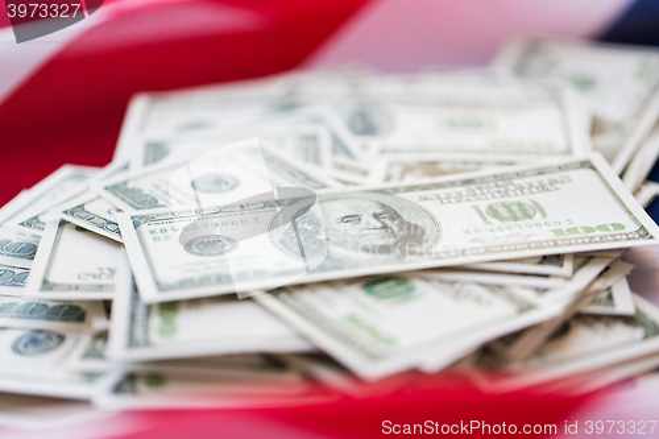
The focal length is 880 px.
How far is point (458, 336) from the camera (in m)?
0.239
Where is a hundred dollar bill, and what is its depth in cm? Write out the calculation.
Location: (400, 318)
Opposite edges: (262, 305), (555, 313)
Size in the image = √((555 − 262)² + (313 − 305)²) = 293 px
Real size ≈ 8.2 cm
Distance = focal length × real size / size in the image = 880 × 8.2 / 293 = 24.6 cm
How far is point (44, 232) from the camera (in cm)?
28.5
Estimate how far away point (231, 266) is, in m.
0.263
